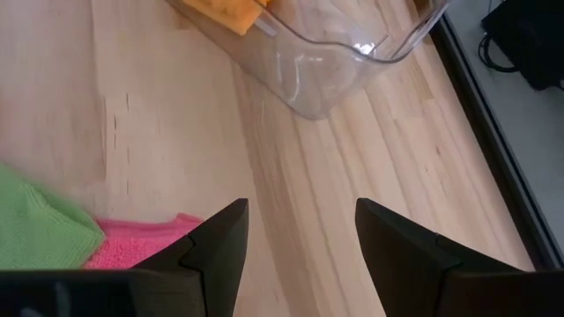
Is the pink towel at pixel x=136, y=240 less than 20 cm from where the fingers end? Return a boolean. -> true
Under 7 cm from my fingertips to the green towel at pixel x=51, y=236? Return a boolean. -> false
